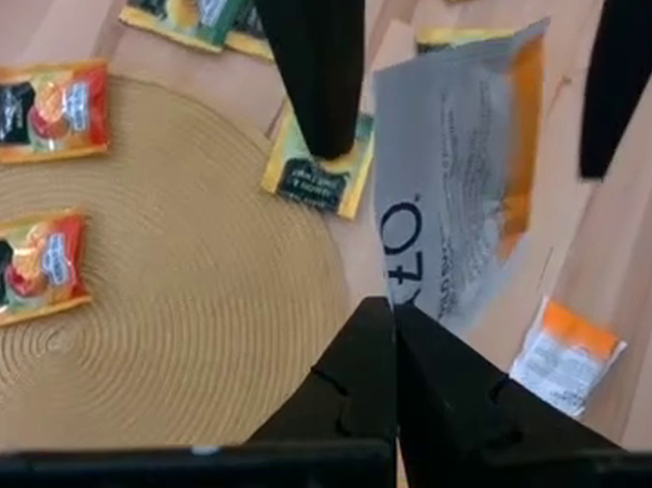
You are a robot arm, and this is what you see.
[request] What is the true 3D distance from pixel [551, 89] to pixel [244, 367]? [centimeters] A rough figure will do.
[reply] Estimated: 30 centimeters.
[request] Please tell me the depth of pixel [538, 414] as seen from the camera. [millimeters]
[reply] It's about 66 millimeters away.
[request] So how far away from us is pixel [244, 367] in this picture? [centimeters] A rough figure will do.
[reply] 38 centimeters.
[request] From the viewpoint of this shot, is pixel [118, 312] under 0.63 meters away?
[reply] Yep.
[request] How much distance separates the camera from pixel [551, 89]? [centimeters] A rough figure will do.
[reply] Close to 43 centimeters.
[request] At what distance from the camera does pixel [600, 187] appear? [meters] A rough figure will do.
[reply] 0.42 meters or so.
